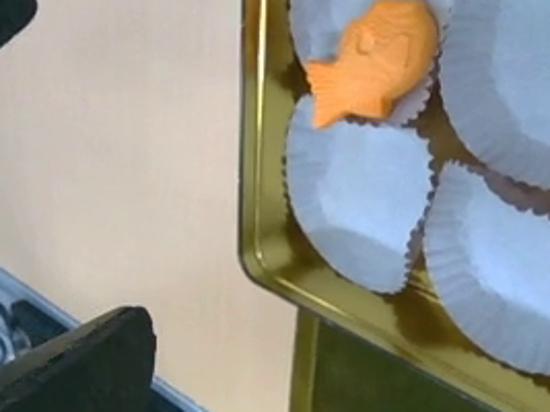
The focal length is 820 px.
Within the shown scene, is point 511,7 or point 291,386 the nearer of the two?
point 511,7

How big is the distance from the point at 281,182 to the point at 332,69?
6.2 cm

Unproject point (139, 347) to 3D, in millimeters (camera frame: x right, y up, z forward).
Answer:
(-23, -25, 148)

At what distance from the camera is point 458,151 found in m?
0.31

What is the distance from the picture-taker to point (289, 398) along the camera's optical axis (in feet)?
1.48

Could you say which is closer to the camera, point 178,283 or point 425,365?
point 425,365

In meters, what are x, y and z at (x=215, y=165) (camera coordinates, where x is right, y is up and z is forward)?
(-0.031, 0.022, 0.454)

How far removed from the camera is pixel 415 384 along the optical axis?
1.280 feet

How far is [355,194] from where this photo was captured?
0.35 metres

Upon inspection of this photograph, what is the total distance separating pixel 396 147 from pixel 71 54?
27.1 cm

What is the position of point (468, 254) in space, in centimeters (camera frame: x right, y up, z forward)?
(8.0, -2.0, 32.8)

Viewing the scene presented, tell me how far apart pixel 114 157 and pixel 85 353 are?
0.41 metres

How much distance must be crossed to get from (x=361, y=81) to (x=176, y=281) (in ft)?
0.79

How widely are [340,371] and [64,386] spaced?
1.052 feet

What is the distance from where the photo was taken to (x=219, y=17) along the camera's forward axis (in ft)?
1.36

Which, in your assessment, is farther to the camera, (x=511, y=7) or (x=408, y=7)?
(x=408, y=7)

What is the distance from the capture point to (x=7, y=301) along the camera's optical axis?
705 mm

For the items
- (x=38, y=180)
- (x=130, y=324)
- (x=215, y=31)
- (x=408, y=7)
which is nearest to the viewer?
(x=130, y=324)

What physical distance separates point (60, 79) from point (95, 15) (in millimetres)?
66

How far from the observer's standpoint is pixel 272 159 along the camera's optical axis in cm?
36.1

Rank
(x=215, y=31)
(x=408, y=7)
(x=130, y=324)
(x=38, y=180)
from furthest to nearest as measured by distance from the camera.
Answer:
(x=38, y=180), (x=215, y=31), (x=408, y=7), (x=130, y=324)

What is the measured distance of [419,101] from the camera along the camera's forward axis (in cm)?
30.7

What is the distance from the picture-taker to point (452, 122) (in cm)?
29.8
